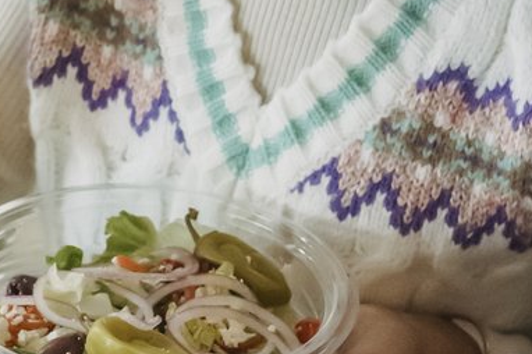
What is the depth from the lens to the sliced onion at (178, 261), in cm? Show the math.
Edges: (158, 263), (200, 263)
Real size parallel to the image plane ~ 2.4 cm
Apparent size = 200 - 158 = 42 px
Focal length ~ 1340 px
Depth = focal length * real size / apparent size = 1340 * 2.4 / 42 = 76.6 cm
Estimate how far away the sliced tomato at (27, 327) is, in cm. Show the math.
Edges: (1, 328), (59, 328)
Real size parallel to the image plane ~ 3.2 cm
Apparent size = 59 - 1 = 58 px
Depth = focal length * real size / apparent size = 1340 * 3.2 / 58 = 73.9 cm
